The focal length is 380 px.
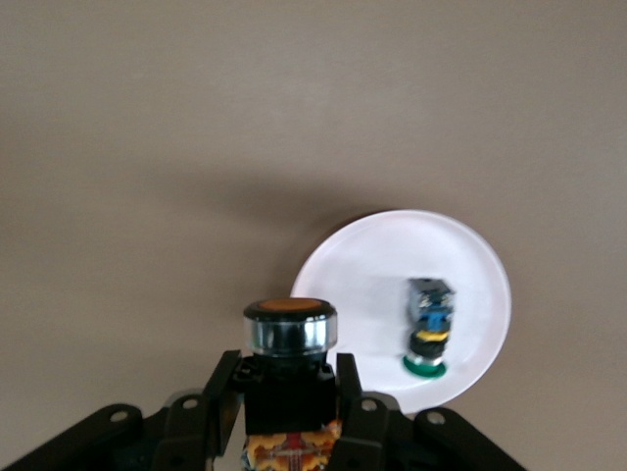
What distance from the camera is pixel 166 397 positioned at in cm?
35.7

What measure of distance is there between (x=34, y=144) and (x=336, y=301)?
27.8 centimetres

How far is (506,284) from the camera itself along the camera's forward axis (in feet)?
1.020

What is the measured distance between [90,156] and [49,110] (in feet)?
0.148

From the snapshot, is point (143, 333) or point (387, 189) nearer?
point (387, 189)

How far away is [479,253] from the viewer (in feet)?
1.018

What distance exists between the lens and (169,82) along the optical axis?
292mm

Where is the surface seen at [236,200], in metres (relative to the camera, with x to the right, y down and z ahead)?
(-0.066, -0.030, 0.314)

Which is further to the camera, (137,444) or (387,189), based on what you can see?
(387,189)

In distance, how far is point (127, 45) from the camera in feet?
0.937

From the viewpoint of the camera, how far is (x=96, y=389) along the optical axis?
0.355m

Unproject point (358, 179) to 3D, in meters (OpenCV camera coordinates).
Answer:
(0.034, -0.047, 0.310)

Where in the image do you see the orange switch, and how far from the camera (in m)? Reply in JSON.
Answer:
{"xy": [290, 339], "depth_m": 0.140}

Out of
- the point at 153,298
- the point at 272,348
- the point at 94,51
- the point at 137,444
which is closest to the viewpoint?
the point at 137,444

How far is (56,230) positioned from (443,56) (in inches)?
13.61

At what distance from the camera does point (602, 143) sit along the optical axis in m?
0.304

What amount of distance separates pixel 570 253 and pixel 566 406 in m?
0.155

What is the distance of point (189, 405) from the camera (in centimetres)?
11.5
